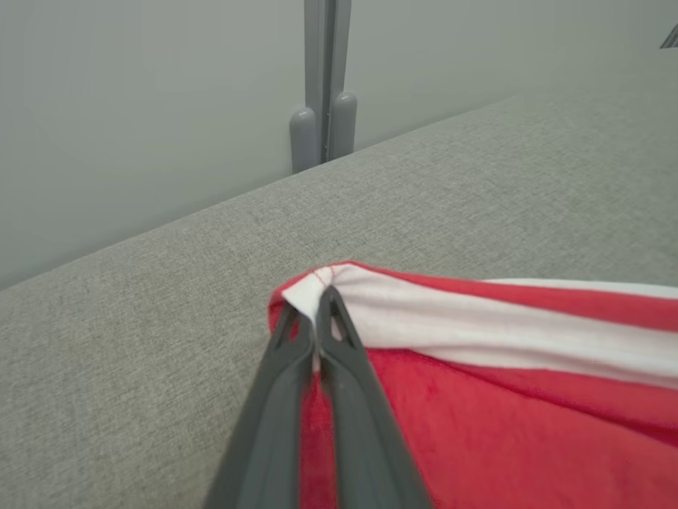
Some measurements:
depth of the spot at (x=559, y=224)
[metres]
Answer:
Estimated at 0.188 m.
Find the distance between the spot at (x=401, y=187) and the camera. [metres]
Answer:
Depth: 0.207 m.
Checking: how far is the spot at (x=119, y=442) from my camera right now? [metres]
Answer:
Looks like 0.107 m.
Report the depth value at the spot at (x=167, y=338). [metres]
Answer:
Estimated at 0.134 m.
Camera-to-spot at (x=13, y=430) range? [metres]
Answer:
About 0.107 m from the camera.
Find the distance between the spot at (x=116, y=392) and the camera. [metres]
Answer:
Estimated at 0.118 m.
